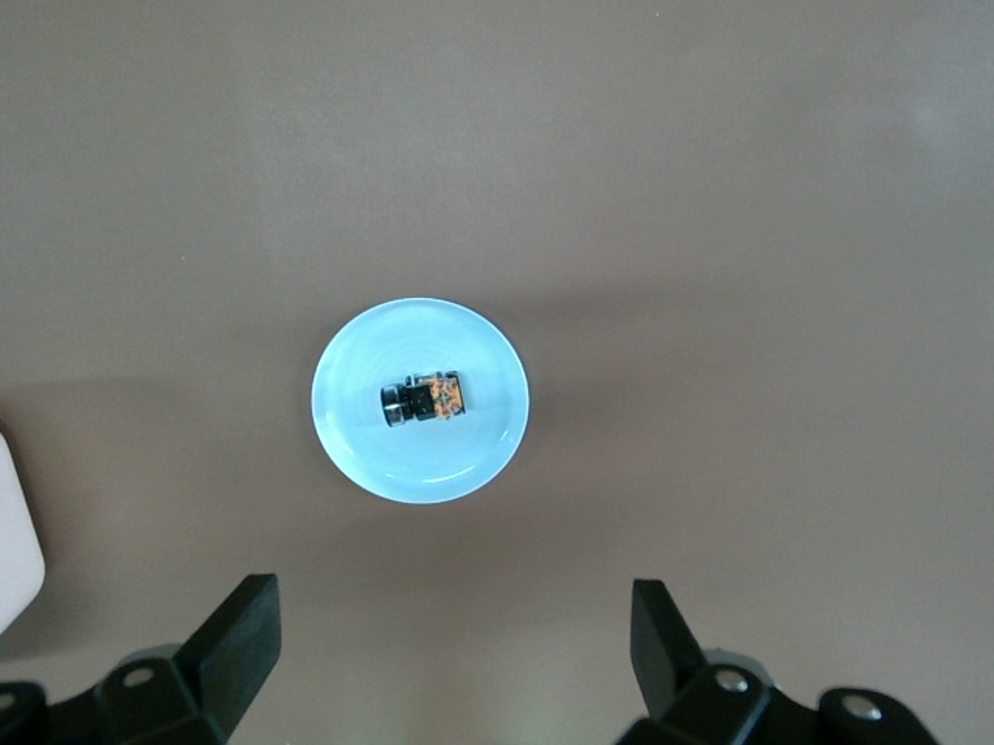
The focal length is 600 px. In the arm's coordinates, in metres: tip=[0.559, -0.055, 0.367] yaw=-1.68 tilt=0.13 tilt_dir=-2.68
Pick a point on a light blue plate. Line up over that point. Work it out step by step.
Light blue plate: pixel (429, 461)
Spot straight below the gripper: (454, 351)
Error right in the picture ≈ -0.026 m
Error up in the picture ≈ -0.101 m
Picture right, in the arm's axes = (cos(yaw), sin(yaw)) = (cos(-1.68), sin(-1.68)) = (-0.109, -0.994)
Picture up, in the arm's axes = (-sin(yaw), cos(yaw)) = (0.994, -0.109)
Move = error right × picture right + error up × picture up = -0.026 × (-0.109, -0.994) + (-0.101) × (0.994, -0.109) = (-0.098, 0.037) m
Target = tip + move = (0.559, -0.055) + (-0.098, 0.037) = (0.461, -0.018) m
Distance to move = √((-0.098)² + 0.037²) = 0.105 m
Already lined up (within 0.02 m)? 0.105 ≥ 0.02, so no
